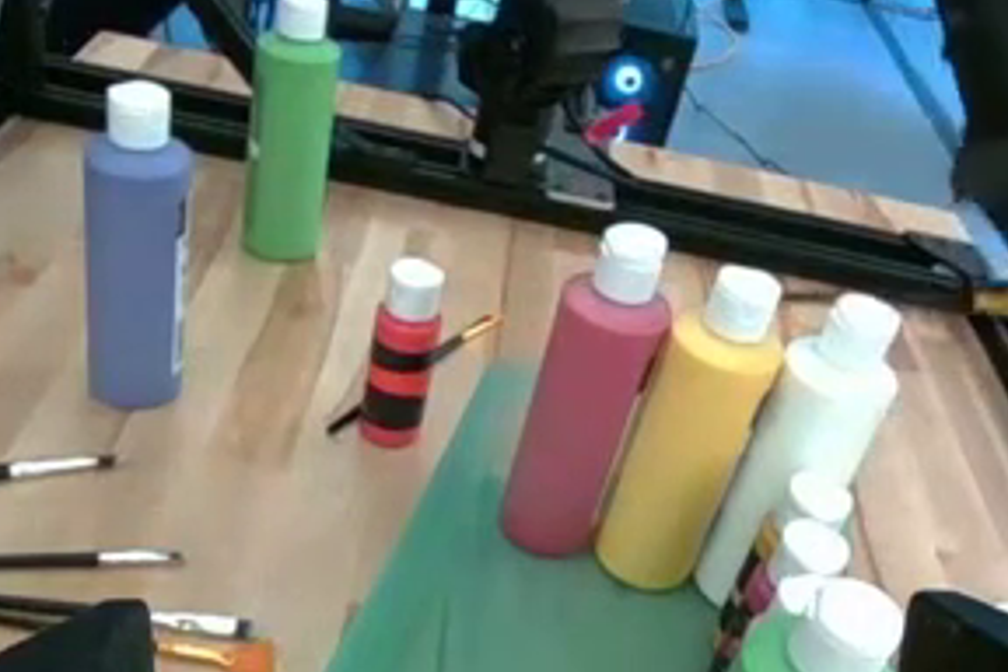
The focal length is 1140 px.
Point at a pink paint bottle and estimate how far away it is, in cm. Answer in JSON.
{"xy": [614, 316], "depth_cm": 47.7}
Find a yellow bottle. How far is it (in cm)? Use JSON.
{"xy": [715, 369], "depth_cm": 47.3}
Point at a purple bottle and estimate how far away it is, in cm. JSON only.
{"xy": [131, 159], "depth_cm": 51.1}
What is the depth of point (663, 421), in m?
0.50
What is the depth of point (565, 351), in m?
0.49
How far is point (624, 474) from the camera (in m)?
0.53
